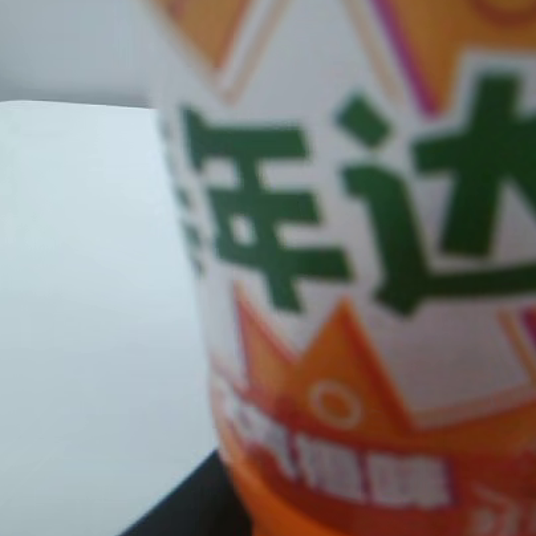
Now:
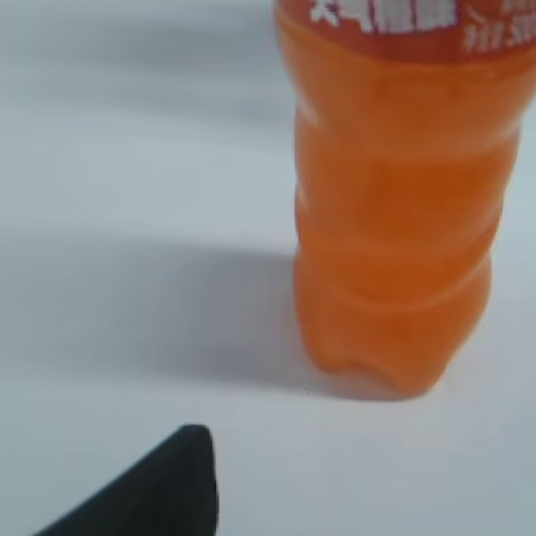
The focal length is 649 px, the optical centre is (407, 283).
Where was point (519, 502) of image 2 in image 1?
out of view
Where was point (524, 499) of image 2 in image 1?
out of view
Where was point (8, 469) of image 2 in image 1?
out of view
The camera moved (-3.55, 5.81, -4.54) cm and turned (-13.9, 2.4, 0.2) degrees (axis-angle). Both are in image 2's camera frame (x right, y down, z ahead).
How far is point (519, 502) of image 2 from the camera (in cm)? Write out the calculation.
In image 1: out of view, so can't triangulate
Depth ~ 16.9 cm
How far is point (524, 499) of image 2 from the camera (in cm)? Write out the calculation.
In image 1: out of view, so can't triangulate
Depth ~ 17.0 cm
